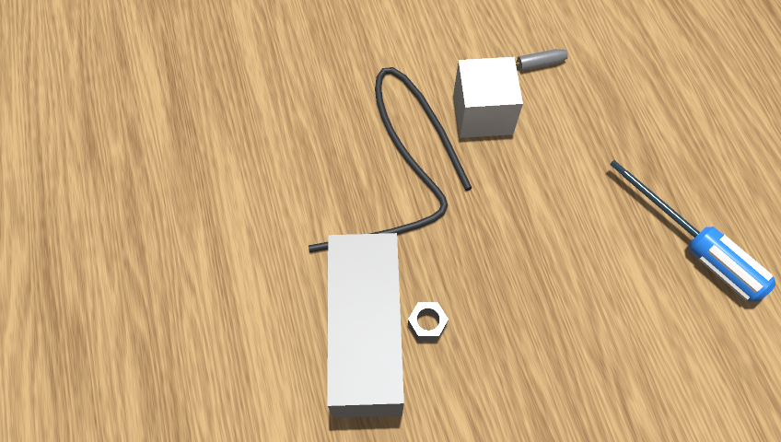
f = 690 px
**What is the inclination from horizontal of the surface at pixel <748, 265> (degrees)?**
About 7 degrees.

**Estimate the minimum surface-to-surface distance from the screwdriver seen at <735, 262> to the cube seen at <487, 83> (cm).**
About 6.2 centimetres.

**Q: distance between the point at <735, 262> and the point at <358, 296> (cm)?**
About 21.2 centimetres.

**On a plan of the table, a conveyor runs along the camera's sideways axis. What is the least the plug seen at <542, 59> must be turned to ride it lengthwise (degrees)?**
About 14 degrees.

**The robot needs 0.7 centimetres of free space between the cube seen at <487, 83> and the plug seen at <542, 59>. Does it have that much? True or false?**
True.

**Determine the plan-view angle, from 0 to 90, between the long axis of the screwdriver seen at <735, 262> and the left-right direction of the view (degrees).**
About 48 degrees.

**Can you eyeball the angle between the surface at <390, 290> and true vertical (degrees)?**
About 90 degrees.

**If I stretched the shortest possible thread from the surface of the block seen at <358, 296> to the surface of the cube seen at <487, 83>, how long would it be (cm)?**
About 9.3 centimetres.

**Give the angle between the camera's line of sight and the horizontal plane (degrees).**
About 65 degrees.

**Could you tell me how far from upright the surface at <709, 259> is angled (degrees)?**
About 22 degrees.

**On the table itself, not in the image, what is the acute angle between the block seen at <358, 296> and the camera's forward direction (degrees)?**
About 3 degrees.

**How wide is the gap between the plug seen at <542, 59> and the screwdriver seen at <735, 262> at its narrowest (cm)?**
About 8.2 centimetres.

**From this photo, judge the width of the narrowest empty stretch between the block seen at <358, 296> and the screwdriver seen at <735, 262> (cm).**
About 14.3 centimetres.

